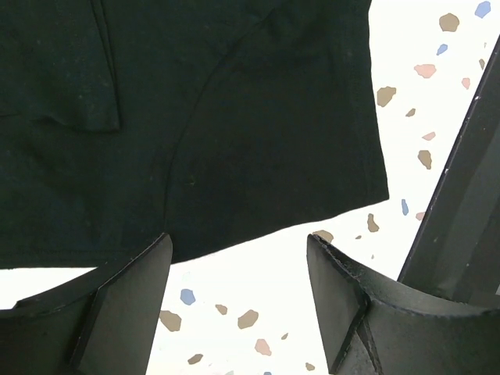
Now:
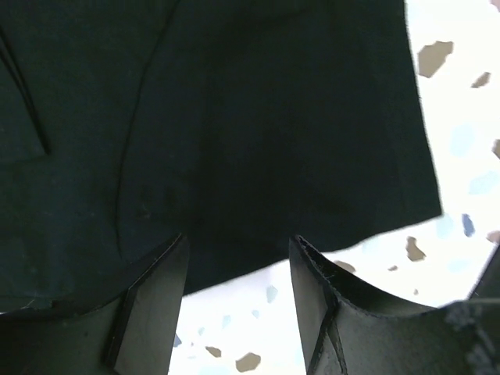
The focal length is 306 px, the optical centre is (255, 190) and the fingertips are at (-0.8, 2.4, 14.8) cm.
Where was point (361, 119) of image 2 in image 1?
[342, 129]
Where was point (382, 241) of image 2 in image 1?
[351, 216]
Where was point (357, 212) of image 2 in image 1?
[336, 193]
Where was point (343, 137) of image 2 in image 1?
[331, 139]
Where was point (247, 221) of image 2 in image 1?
[263, 195]
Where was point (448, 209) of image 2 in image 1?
[393, 195]
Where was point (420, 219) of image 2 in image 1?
[376, 201]
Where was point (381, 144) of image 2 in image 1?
[354, 146]
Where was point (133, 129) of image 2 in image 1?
[192, 118]
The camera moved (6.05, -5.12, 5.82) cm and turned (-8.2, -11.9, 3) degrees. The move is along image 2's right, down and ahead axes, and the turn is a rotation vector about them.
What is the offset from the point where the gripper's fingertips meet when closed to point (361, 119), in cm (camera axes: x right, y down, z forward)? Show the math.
Same point in image 1: (342, 129)
Lens distortion: small
Corrected for the turn = (342, 129) rotated by (8.2, 11.9, -3) degrees = (417, 67)
Disparity in x = 417 - 361 = 56 px
Pixels from centre = 417 - 255 = 162 px
Depth = (focal length × move right - pixels from centre × move ahead) / disparity = (306 × 6.05 - 162 × 5.82) / 56 = (1851.3 - 942.84) / 56 = 908.46 / 56 = 16.2 cm
Right of the camera = (x - centre x) × depth / focal length = (361 - 255) × 16.2 / 306 = 5.6 cm
Down from the camera = (y - centre y) × depth / focal length = (119 - 190) × 16.2 / 306 = -3.8 cm
Offset = (right, down, depth) - fingertips = (5.6, -3.8, 16.2) - (-0.8, 2.4, 14.8) = (6.4, -6.2, 1.4) cm
Is that point where the fingertips would close? no
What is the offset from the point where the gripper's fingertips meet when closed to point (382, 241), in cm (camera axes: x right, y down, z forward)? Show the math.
Same point in image 1: (351, 216)
Lens distortion: small
Corrected for the turn = (351, 216) rotated by (8.2, 11.9, -3) degrees = (427, 165)
Disparity in y = 165 - 241 = -76 px
Pixels from centre = 165 - 190 = -25 px
Depth = (focal length × move down - pixels from centre × move ahead) / disparity = (306 × (-5.12) - (-25) × 5.82) / (-76) = (-1566.72 - (-145.5)) / (-76) = -1421.22 / (-76) = 18.7 cm
Right of the camera ≈ 7.9 cm
Down from the camera ≈ 3.2 cm
Offset = (right, down, depth) - fingertips = (7.9, 3.2, 18.7) - (-0.8, 2.4, 14.8) = (8.7, 0.8, 3.9) cm
Is that point where the fingertips would close? no
